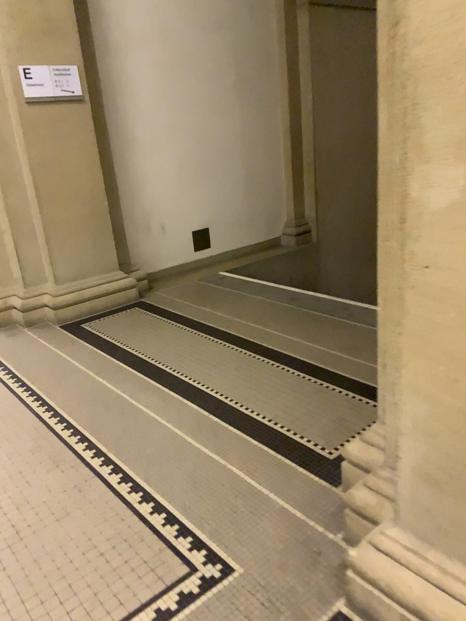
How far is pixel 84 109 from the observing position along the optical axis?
12.4 feet

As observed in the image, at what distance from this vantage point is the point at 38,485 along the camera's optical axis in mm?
2055

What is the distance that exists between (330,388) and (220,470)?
798mm

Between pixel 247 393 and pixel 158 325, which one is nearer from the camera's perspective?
pixel 247 393

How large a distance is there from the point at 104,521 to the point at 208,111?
13.1 ft

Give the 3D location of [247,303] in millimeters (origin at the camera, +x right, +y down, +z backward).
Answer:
(120, -4, -3943)

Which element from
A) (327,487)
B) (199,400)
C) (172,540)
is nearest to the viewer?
(172,540)

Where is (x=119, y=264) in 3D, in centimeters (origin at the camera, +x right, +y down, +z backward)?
(-98, -34, -443)

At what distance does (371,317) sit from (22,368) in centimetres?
229

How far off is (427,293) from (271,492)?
112 cm

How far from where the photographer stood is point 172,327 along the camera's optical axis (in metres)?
3.60

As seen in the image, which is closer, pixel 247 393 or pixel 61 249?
pixel 247 393

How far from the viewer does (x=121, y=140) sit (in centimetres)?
433

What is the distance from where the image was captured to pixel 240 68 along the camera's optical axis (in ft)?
16.3

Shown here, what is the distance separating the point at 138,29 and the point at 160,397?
10.5 ft

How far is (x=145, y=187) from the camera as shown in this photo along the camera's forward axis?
4551mm

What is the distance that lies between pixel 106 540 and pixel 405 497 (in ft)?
3.36

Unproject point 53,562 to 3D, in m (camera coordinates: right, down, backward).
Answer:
(-0.58, 0.84, -1.66)

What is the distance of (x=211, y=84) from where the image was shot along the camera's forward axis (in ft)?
15.8

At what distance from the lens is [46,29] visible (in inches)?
140

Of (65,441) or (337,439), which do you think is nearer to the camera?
(337,439)

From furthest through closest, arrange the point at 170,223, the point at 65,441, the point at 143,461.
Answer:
1. the point at 170,223
2. the point at 65,441
3. the point at 143,461

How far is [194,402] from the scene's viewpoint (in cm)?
258
